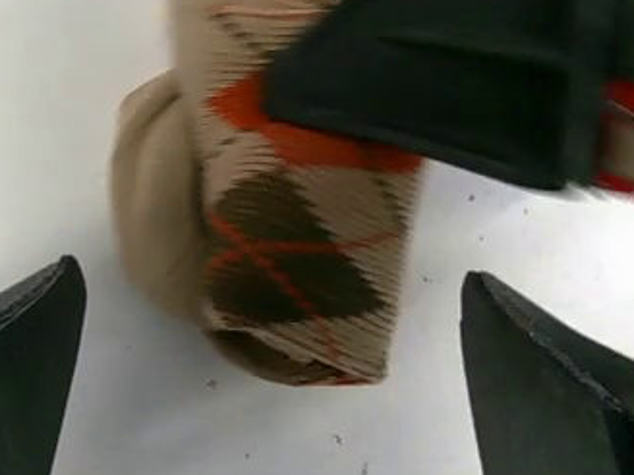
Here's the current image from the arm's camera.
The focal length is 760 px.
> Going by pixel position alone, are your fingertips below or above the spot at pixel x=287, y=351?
The fingertips appear above the spot at pixel x=287, y=351 in the picture.
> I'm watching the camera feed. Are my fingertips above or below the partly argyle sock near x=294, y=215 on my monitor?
The fingertips appear below the partly argyle sock near x=294, y=215 in the picture.
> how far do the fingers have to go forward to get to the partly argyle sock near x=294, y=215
Close to 0.9 in.
